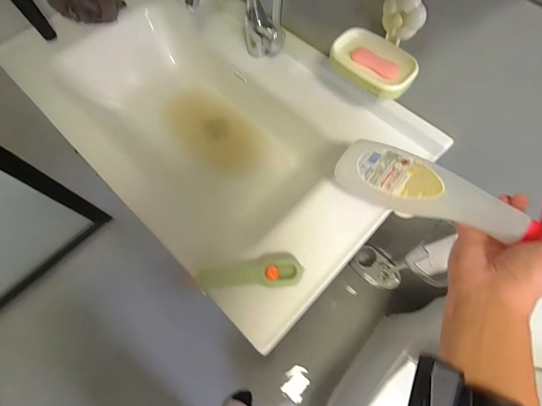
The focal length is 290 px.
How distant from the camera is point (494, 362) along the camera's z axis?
0.265 metres

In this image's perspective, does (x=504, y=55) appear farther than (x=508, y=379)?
Yes

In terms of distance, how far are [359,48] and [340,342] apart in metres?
1.403

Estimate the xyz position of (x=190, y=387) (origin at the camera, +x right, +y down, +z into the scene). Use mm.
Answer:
(-375, 863, 1374)

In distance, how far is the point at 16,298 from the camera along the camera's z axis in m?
1.338

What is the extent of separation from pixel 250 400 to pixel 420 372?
1129 millimetres

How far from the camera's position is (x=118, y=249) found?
4.835 ft

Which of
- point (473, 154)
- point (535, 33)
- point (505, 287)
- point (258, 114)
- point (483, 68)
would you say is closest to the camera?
point (505, 287)

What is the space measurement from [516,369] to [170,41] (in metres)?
0.903

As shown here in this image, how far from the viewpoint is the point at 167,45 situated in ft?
2.525

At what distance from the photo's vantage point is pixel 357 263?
3.814ft

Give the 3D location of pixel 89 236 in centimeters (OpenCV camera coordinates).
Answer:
(-87.9, 16.2, 142.2)

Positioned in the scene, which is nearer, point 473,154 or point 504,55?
point 504,55

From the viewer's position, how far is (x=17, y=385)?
1239 mm

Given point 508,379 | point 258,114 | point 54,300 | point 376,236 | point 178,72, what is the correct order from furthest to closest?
1. point 54,300
2. point 376,236
3. point 178,72
4. point 258,114
5. point 508,379

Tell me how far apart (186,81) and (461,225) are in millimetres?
716

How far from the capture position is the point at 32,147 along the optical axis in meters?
1.096

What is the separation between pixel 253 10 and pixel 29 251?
1536 mm

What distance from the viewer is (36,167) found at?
1174 millimetres

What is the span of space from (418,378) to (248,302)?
0.263 metres

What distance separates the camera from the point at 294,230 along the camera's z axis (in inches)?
20.36

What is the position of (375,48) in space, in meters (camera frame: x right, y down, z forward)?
(0.173, -0.255, 0.483)

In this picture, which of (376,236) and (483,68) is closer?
(483,68)
